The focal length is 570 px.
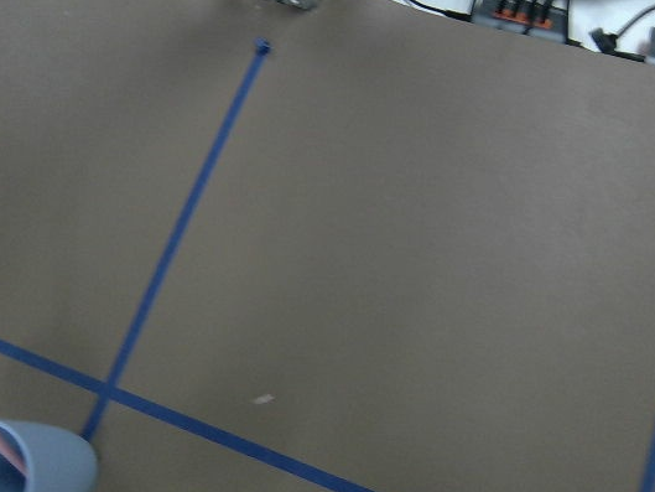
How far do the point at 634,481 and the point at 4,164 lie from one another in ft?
1.855

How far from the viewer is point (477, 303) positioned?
43.6cm

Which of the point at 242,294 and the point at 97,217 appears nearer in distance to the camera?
the point at 242,294

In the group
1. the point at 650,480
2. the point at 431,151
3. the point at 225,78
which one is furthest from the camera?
the point at 225,78

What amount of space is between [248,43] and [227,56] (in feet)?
0.073

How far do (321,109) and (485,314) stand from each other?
0.219 m

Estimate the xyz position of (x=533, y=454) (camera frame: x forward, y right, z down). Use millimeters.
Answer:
(404, 145, 147)

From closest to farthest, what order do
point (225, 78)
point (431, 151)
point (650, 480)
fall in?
1. point (650, 480)
2. point (431, 151)
3. point (225, 78)

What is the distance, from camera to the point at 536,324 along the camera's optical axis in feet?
1.401

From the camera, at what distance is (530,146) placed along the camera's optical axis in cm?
46.3

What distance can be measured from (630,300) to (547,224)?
0.081 meters

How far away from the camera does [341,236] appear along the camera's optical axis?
0.461 metres

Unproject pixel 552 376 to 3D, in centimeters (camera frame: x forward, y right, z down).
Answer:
(41.6, 16.4, 9.4)

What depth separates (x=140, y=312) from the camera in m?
0.462

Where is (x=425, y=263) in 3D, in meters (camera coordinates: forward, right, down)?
(0.448, 0.077, 0.014)

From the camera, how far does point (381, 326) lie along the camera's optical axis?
439mm

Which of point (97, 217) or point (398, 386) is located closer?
point (398, 386)

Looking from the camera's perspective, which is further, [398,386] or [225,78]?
[225,78]

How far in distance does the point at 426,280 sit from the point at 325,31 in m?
0.243

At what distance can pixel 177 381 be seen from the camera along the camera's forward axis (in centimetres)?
44.4

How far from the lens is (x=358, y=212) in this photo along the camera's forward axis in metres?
0.465

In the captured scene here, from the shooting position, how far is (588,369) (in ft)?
1.361

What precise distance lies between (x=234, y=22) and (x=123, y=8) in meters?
0.112
